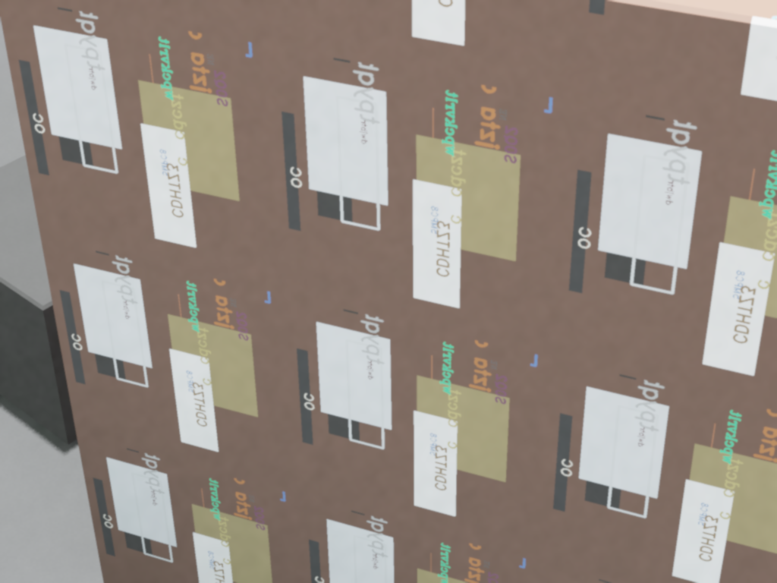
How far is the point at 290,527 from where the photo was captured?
35.1cm

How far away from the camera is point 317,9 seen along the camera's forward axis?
0.877 feet

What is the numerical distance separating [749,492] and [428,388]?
65 millimetres

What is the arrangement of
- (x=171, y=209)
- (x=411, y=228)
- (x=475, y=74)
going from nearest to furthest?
(x=475, y=74)
(x=411, y=228)
(x=171, y=209)

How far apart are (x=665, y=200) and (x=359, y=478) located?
4.07 inches

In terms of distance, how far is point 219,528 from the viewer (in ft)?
1.183

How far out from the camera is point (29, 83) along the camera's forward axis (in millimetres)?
302

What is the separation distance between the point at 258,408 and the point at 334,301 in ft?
0.128

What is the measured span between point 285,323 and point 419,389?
30 millimetres

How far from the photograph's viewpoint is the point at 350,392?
31.8 centimetres

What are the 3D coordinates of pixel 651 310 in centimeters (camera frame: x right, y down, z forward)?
(4.7, 0.3, 27.8)

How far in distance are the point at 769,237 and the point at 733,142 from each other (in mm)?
19

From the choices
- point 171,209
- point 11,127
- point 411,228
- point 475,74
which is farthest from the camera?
point 11,127

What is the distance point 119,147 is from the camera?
0.303 m

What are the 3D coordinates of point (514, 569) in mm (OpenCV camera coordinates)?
(27, 59, 331)

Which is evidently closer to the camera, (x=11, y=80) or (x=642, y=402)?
(x=642, y=402)

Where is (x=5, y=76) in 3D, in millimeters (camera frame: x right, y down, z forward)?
(-154, -87, 627)

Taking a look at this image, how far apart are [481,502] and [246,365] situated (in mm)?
57

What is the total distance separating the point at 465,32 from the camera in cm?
25.9

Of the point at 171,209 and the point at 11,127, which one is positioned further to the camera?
the point at 11,127

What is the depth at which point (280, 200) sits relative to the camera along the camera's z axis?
0.970ft

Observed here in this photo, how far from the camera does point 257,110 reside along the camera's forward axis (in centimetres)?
28.5

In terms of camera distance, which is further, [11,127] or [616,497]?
[11,127]
